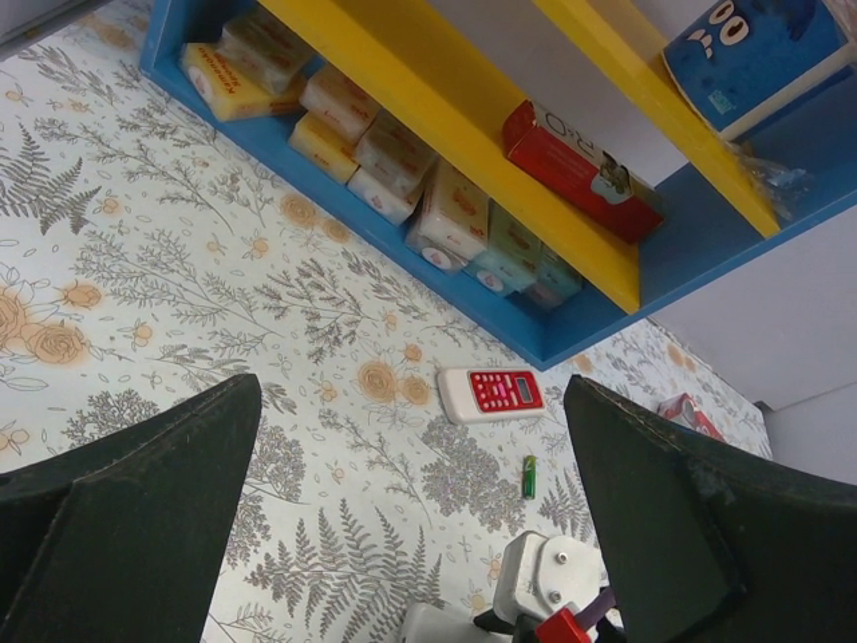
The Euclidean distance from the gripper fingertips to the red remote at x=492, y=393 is 379 millimetres.
